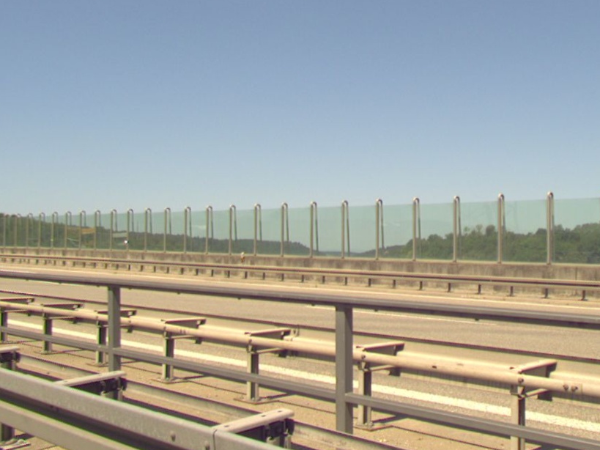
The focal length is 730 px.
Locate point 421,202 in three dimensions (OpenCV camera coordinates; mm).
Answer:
(4973, -891, 29376)

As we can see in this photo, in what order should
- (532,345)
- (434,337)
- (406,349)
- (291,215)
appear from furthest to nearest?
(291,215)
(434,337)
(532,345)
(406,349)

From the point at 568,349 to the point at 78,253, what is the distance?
4287 centimetres

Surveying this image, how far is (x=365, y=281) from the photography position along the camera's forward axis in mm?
29535

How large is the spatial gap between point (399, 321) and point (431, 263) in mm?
12305

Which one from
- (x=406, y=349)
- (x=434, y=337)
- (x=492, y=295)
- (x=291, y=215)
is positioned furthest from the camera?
(x=291, y=215)

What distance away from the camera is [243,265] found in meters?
37.1

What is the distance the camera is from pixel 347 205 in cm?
3221

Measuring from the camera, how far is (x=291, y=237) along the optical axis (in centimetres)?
3521

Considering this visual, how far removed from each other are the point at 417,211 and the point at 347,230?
13.0 feet

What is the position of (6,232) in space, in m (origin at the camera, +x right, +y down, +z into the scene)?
(-22.38, 0.56, 58.49)

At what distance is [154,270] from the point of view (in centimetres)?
4069

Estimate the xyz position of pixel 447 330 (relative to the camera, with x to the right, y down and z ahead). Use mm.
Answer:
(3000, 2084, 14595)

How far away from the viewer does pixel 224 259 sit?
3834cm

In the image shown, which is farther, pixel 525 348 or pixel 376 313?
pixel 376 313

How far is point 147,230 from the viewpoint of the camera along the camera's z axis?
143ft

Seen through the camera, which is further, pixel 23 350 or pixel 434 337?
pixel 434 337

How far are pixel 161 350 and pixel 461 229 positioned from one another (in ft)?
61.6

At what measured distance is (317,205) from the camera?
33701 mm

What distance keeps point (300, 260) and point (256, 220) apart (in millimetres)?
3587

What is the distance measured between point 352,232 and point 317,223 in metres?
2.13

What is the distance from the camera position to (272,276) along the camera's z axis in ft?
110
